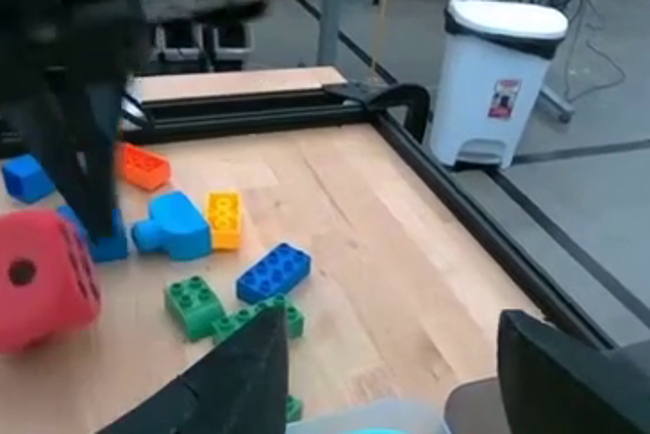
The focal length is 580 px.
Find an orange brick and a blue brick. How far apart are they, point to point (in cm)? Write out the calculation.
Orange brick: pixel (224, 202), depth ≈ 54.5 cm
Blue brick: pixel (272, 277), depth ≈ 47.5 cm
Offset in the image plane ≈ 8.5 cm
Depth offset = 54.5 − 47.5 = 7.0 cm
Total distance = √(offset in the image plane² + depth offset²) = √(8.5² + 7.0²) = 11.0 cm
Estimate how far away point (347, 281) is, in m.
0.511
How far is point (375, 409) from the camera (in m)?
0.314
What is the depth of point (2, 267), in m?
0.328
